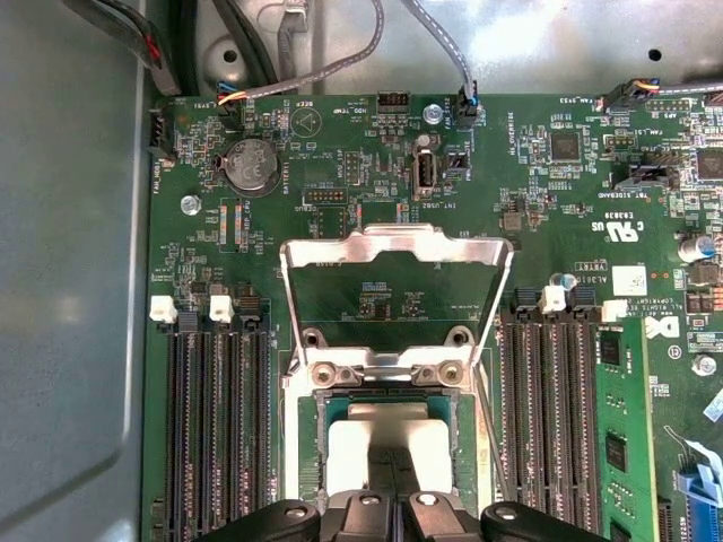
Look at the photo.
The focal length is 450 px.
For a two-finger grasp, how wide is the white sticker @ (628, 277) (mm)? 13 millimetres.
